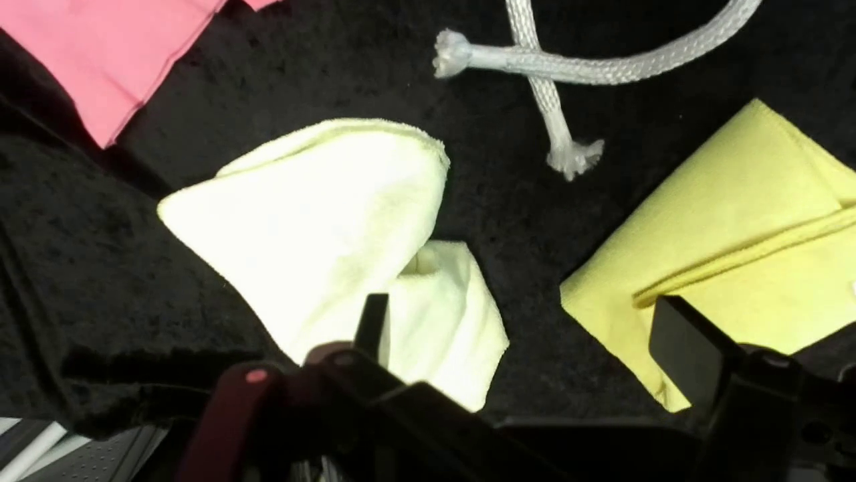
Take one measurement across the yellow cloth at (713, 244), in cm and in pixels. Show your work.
Real span ≈ 14.3 cm
Opposite edges: (657, 189), (812, 342)
Apparent span = sqrt((812 - 657)^2 + (342 - 189)^2) = 218 px
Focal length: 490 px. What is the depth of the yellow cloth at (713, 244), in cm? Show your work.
Distance from the camera = focal length * real span / apparent span = 490 * 14.3 / 218 = 32.1 cm
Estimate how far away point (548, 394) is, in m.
0.383
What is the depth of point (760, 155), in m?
0.279
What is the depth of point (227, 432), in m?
0.090
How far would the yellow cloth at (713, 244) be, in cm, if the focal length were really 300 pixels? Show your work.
Distance from the camera = focal length * real span / apparent span = 300 * 14.3 / 218 = 19.7 cm
